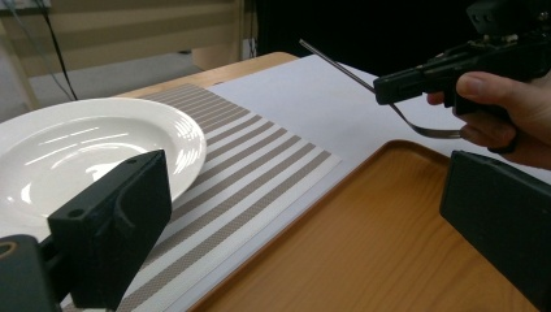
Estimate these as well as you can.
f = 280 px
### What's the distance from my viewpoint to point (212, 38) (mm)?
1814 mm

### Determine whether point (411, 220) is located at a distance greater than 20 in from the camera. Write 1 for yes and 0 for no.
0

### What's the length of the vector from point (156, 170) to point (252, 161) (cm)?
24.1 cm

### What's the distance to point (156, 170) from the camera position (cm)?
8.2 cm

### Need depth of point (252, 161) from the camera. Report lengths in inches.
12.7 in

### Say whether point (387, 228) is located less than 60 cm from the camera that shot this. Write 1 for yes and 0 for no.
1

